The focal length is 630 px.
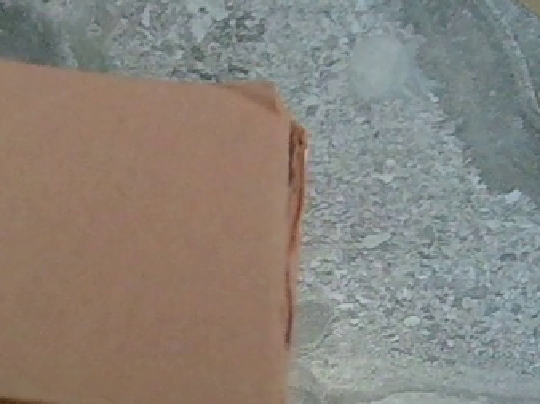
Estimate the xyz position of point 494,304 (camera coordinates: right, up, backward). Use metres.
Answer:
(0.048, -0.022, -0.140)

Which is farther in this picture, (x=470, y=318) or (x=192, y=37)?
(x=470, y=318)

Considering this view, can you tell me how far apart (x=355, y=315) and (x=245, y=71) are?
0.06 metres

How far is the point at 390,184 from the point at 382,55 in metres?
0.03

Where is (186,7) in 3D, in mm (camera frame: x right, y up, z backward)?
(-16, 36, -119)

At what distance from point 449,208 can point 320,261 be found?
2.9 centimetres

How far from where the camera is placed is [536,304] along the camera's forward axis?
0.14 meters

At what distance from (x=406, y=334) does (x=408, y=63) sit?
5.7cm

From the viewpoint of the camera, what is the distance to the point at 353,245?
0.13m

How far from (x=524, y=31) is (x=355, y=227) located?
0.05m

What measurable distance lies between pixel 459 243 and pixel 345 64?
0.04 meters

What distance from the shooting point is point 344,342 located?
0.14 meters

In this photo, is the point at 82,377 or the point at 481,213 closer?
the point at 82,377

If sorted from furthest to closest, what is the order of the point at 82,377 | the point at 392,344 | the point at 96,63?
the point at 392,344, the point at 96,63, the point at 82,377

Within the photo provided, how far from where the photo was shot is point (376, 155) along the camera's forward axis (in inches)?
5.12

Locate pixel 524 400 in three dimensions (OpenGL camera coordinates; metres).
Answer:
(0.058, -0.046, -0.147)

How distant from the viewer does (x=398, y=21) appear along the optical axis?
0.13m

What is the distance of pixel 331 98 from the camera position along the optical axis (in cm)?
12.6

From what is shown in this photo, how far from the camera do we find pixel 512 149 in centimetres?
13.4

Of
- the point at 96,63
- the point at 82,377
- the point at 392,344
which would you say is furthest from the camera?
the point at 392,344

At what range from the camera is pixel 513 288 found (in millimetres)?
140

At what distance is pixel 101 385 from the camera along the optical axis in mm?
50

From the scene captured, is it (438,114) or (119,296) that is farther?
(438,114)
